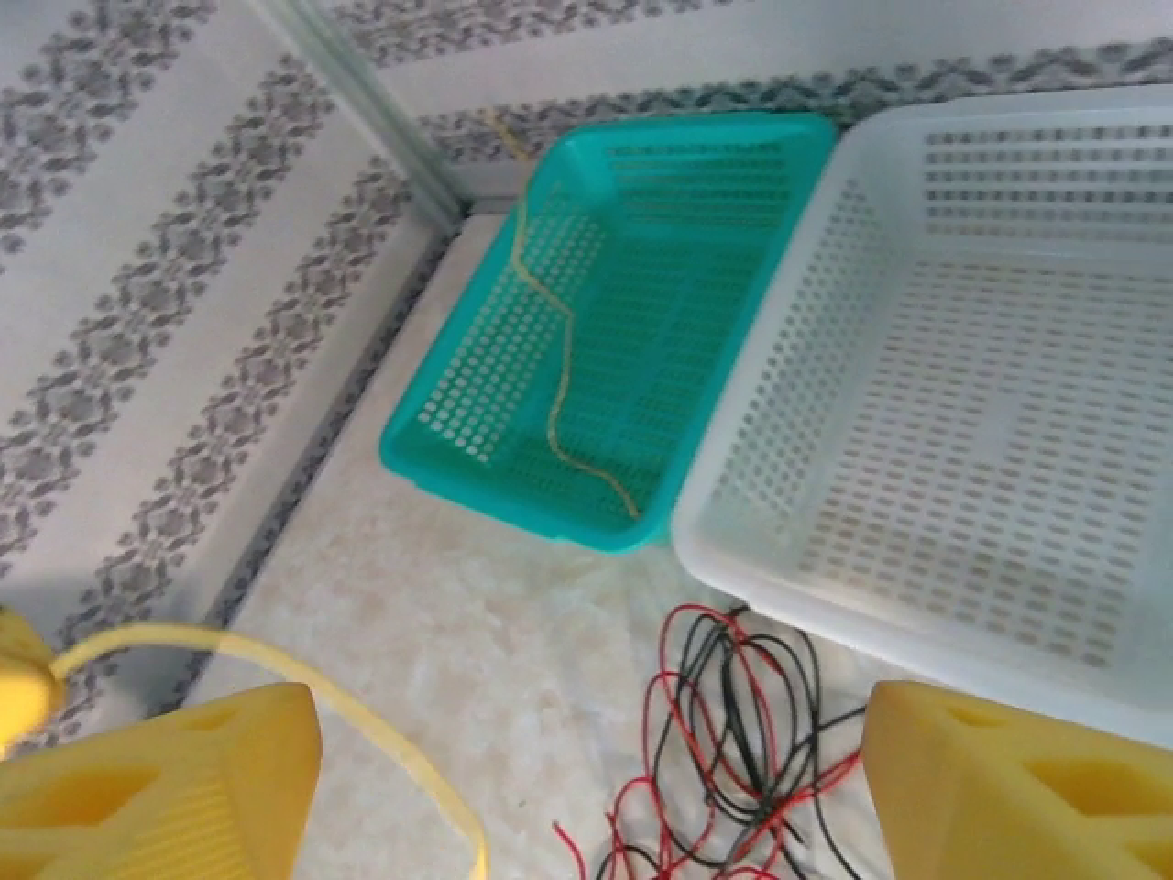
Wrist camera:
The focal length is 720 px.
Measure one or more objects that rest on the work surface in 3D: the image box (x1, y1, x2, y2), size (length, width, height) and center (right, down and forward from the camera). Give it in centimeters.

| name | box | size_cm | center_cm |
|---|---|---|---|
| teal plastic basket | [381, 114, 834, 552] | [34.7, 25.7, 10.7] | [2.7, -7.9, 57.3] |

